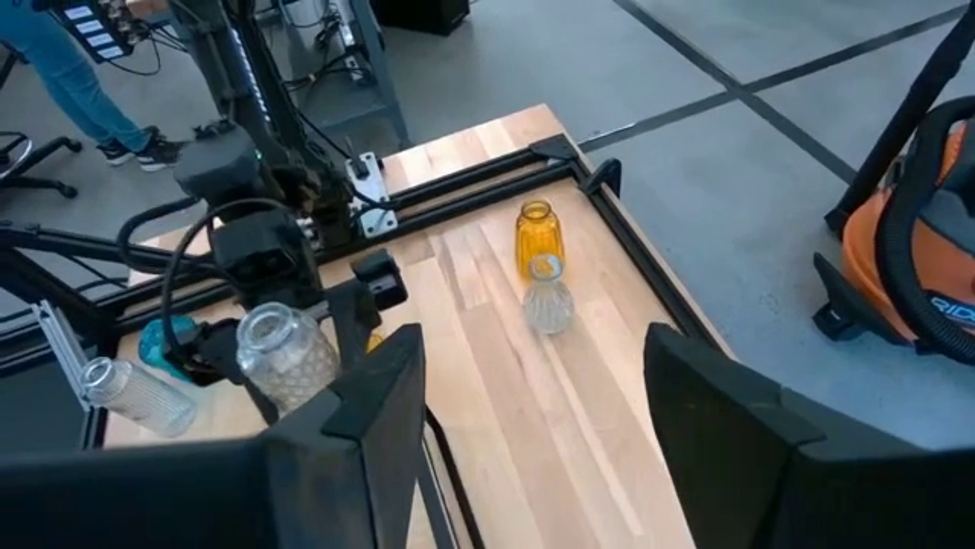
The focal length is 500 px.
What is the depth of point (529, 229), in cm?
61.8
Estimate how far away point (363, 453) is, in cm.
6.1
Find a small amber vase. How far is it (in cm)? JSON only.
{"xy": [540, 231], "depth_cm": 61.2}
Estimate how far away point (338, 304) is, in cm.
37.5
